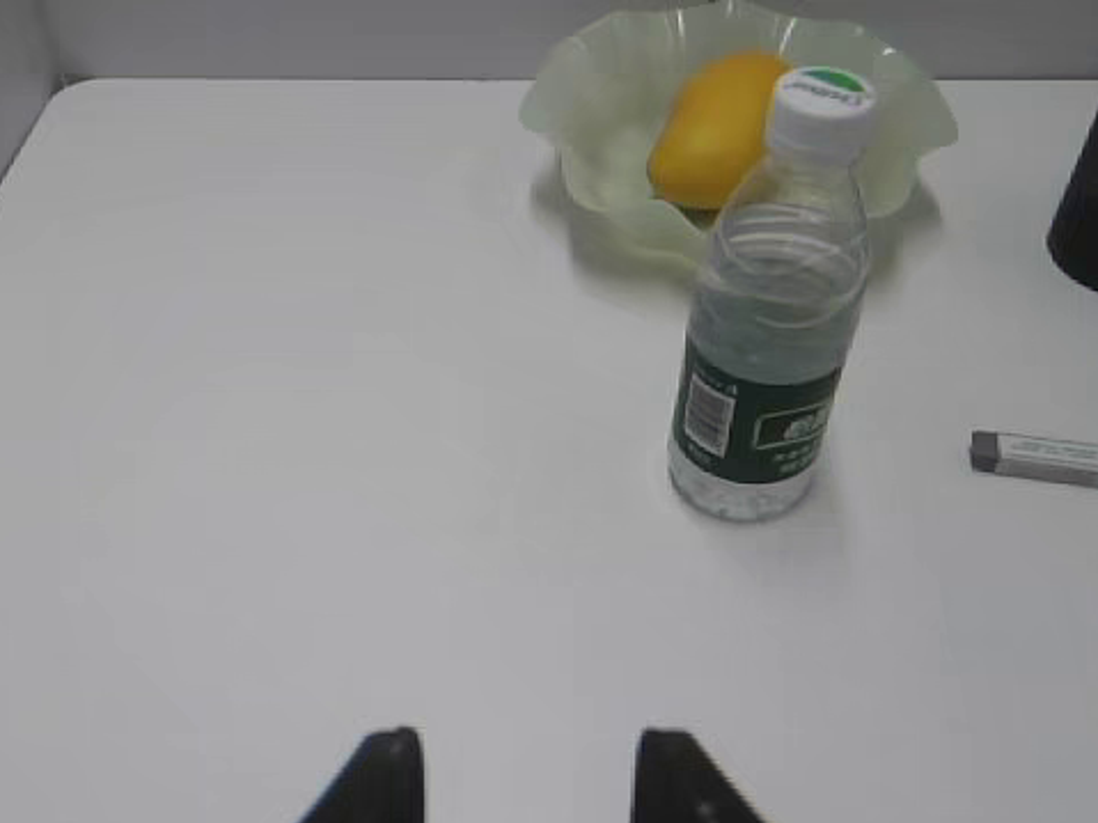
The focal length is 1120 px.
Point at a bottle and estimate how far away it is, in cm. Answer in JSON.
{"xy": [778, 296], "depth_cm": 37.4}
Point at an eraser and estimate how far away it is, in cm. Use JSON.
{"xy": [995, 452], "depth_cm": 46.4}
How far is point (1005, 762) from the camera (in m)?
0.382
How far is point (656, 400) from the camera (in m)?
0.501
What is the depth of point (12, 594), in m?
0.434
